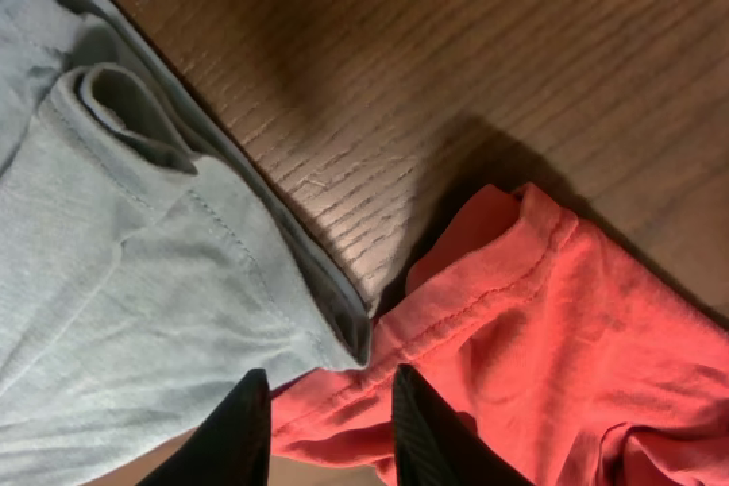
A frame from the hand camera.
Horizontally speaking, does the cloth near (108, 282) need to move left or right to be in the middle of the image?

right

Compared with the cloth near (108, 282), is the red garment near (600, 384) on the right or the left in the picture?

right

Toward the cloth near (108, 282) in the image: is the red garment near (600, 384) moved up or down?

up

